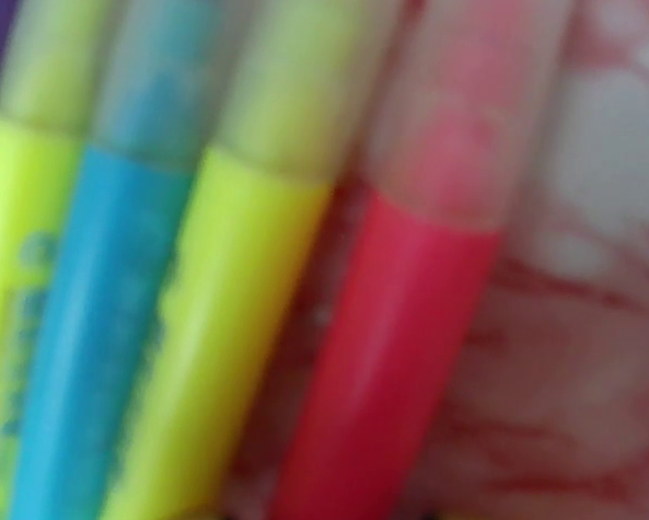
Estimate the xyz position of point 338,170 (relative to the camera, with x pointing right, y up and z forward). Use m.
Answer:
(0.002, 0.010, 0.080)

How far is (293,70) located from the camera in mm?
77

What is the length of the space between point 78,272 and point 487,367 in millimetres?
52

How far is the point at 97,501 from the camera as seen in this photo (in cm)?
9.7

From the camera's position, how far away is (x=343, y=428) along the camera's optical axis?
0.271 ft

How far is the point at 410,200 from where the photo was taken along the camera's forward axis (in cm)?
7.6

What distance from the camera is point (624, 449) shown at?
0.289ft

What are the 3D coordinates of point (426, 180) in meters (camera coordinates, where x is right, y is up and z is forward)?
(0.011, 0.008, 0.076)

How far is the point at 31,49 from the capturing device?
0.271 ft

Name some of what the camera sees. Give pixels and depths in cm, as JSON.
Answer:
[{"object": "pink marker", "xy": [386, 361], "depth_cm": 8.0}]

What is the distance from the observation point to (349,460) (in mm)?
84

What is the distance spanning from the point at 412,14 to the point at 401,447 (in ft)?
0.164

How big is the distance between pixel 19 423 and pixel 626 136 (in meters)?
0.090

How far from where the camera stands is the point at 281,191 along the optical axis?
3.10 inches
